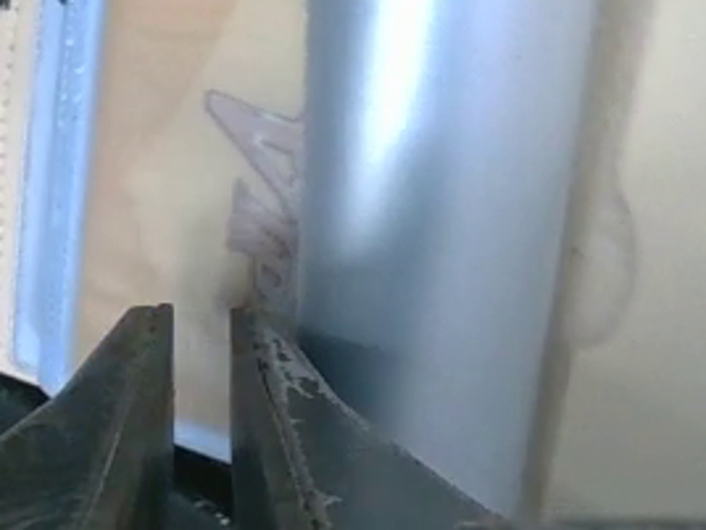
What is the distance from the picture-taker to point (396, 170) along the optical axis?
0.134 meters

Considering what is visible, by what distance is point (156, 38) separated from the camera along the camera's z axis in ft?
0.503

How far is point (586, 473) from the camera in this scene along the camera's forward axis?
6.56 inches

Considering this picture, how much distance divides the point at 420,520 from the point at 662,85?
84 millimetres

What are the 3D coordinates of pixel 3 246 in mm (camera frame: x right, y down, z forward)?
(-58, -3, 186)

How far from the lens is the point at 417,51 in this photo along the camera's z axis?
12.9 cm

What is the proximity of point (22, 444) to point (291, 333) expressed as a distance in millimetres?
68

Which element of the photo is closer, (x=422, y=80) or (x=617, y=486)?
(x=422, y=80)

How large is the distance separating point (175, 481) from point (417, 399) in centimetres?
6.1

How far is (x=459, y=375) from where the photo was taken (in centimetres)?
14.4

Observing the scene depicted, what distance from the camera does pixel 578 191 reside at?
15.4cm

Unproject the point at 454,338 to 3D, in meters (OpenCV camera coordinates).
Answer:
(0.012, 0.009, 0.142)

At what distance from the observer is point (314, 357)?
149mm

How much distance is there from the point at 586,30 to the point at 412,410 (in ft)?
0.165

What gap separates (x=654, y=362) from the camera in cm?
15.8

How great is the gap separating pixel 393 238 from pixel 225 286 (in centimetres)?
3.4

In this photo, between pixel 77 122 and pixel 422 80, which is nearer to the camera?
pixel 422 80

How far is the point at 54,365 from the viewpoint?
0.605 feet

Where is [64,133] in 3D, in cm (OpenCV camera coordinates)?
(-4.4, -2.0, 16.7)
